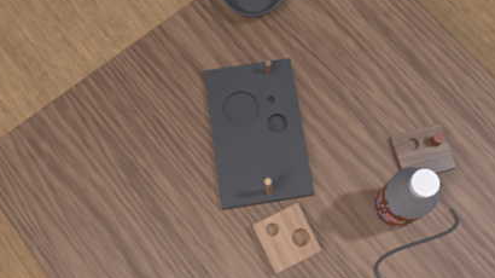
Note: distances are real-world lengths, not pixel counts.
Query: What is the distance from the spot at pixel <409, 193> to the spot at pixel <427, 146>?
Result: 18.0 cm.
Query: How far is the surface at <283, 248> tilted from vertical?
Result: 90°.
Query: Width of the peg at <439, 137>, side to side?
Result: 1.6 cm.
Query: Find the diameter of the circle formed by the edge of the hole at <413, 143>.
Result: 1.7 cm.
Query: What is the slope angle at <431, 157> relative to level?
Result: 0°.
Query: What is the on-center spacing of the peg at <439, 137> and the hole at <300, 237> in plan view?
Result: 23.5 cm.
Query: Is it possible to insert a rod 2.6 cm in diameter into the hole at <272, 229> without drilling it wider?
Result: No.
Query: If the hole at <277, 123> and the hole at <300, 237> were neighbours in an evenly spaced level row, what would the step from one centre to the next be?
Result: 16.6 cm.
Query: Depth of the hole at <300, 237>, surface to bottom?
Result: 1.6 cm.
